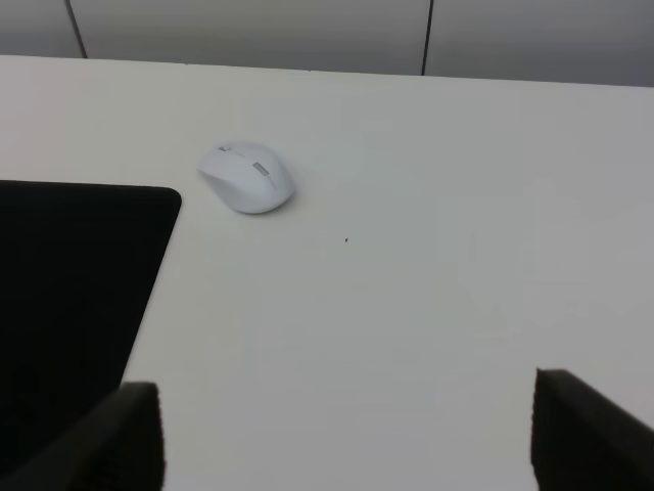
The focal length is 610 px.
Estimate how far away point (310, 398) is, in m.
0.403
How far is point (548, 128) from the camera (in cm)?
59.7
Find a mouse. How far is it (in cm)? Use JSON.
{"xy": [246, 174], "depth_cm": 51.0}
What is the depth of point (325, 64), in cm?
75.8
